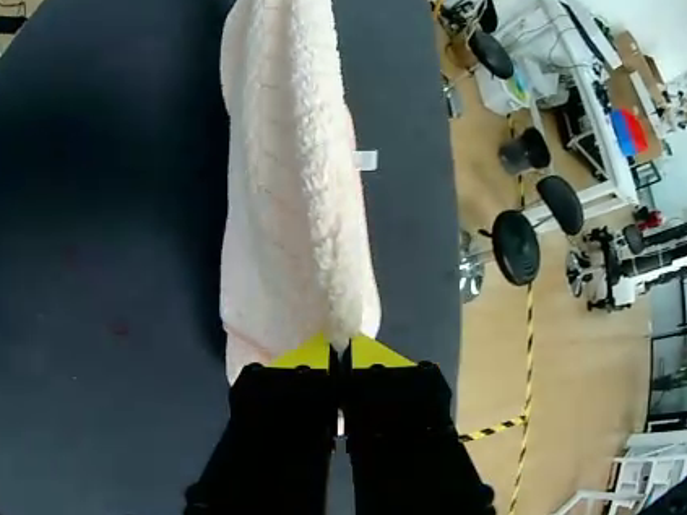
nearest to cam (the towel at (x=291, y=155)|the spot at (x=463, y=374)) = the towel at (x=291, y=155)
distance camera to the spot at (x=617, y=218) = 280 cm
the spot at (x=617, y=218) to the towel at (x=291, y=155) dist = 401 cm
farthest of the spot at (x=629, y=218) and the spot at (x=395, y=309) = the spot at (x=629, y=218)
